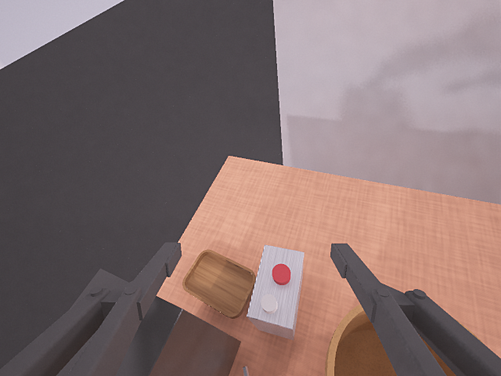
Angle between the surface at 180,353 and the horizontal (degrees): 90 deg
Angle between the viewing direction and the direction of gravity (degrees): 38 deg
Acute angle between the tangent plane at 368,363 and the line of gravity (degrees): 90 deg
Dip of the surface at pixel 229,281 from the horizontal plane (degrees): 0 deg
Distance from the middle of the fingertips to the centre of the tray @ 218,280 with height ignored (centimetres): 7 cm
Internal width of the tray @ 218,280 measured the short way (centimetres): 5 cm
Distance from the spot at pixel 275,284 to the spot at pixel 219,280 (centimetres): 11 cm
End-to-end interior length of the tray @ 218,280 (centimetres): 7 cm
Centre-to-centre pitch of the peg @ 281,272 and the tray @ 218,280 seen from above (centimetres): 8 cm
